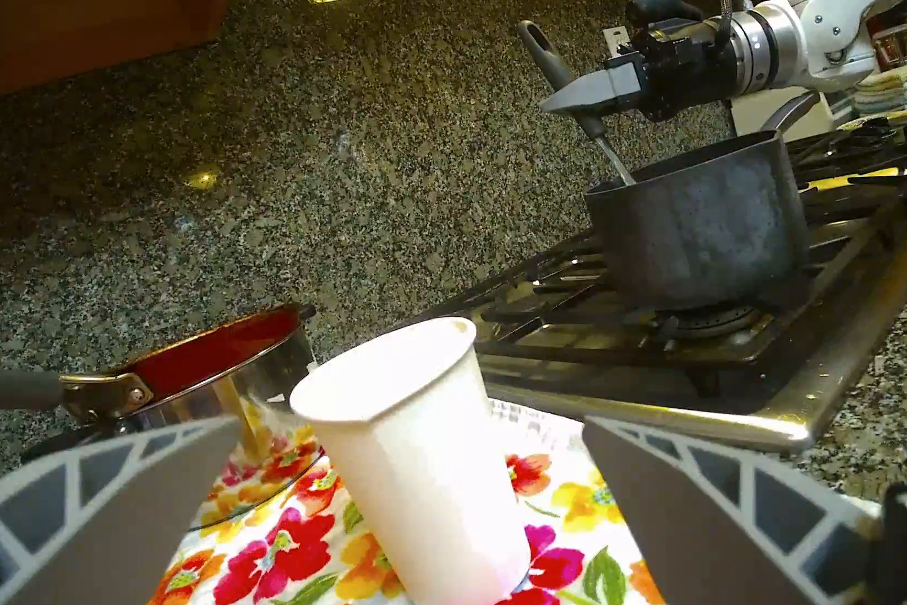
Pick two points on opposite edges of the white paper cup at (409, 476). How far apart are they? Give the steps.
True span: about 6.3 cm
Edge pixels: (348, 492), (502, 453)
Span in pixels = sqrt((502 - 348)^2 + (492 - 453)^2) = 159 px
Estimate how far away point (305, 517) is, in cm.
34.1
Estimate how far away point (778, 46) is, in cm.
41.7
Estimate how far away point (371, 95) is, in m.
0.76
